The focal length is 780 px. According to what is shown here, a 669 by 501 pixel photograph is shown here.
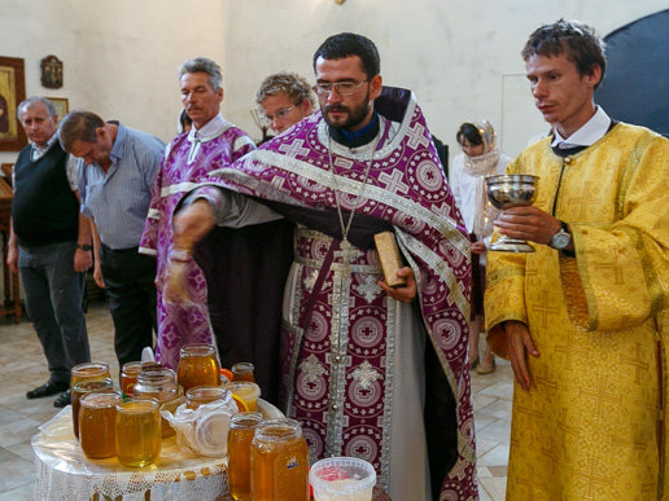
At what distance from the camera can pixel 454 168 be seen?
7712 millimetres

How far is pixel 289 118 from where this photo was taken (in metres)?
3.37

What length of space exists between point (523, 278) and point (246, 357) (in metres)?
0.93

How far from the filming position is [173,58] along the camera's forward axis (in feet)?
32.7

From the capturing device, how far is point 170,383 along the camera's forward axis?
1.97 meters

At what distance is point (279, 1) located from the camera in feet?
32.5

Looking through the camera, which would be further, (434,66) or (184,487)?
(434,66)

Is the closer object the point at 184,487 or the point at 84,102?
the point at 184,487

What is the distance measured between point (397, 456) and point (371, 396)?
22 cm

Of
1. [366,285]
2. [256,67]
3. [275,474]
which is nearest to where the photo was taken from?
[275,474]

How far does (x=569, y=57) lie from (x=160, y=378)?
53.9 inches

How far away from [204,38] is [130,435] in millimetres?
9314

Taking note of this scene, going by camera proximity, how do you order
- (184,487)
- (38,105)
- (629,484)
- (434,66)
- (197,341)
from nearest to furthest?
(184,487)
(629,484)
(197,341)
(38,105)
(434,66)

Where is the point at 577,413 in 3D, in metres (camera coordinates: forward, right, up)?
(2.12, 0.65, -0.45)

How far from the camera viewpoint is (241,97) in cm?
1035

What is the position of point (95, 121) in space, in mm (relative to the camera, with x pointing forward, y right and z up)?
(4486, -1374, 733)

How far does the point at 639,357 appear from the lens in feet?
6.87

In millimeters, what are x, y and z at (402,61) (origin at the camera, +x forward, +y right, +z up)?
(8614, 713, 2004)

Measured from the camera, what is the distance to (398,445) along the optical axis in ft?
8.27

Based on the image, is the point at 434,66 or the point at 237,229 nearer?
the point at 237,229

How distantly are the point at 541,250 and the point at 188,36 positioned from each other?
870 cm

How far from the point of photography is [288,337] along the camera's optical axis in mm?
2609

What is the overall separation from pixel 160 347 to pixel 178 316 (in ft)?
0.50
